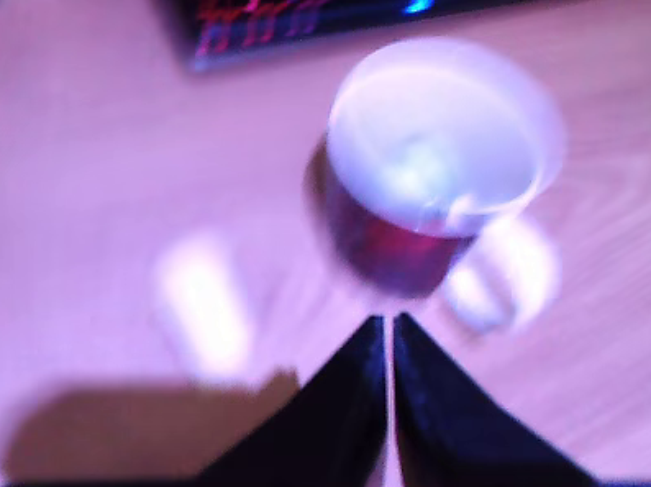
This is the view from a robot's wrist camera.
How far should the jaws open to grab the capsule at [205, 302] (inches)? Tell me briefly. Maybe 1.2 inches.
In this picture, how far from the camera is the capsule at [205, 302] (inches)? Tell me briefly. Estimated at 11.0 inches.
